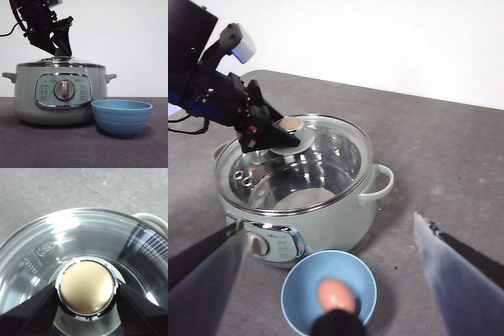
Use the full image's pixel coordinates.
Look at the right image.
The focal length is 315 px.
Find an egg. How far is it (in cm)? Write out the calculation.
Position in the image: (337, 294)
Endpoints: (317, 294), (353, 295)
Apparent size = sqrt((353 - 317)**2 + (295 - 294)**2) = 36 px
True size ~ 4.8 cm
Depth = focal length * true size / apparent size = 315 * 4.8 / 36 = 42.0 cm
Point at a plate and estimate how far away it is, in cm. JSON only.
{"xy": [296, 294], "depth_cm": 41.8}
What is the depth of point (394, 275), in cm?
46.1
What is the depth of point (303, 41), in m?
0.94
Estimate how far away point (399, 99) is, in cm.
85.5
